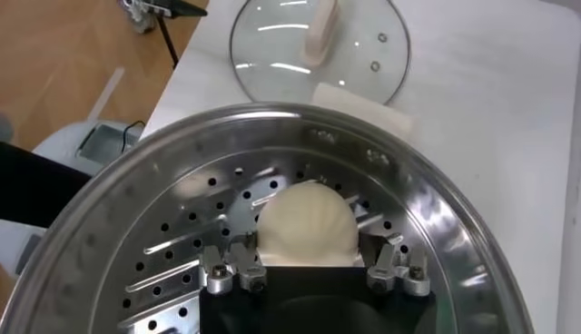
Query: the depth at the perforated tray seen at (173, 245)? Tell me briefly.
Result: Depth: 24.8 cm.
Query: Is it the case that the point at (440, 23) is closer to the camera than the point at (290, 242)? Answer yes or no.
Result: no
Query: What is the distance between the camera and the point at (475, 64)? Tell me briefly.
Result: About 47.4 cm from the camera.
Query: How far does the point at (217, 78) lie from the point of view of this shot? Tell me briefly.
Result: Looks like 46.0 cm.
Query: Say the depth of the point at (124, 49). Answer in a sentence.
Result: That's 141.7 cm.
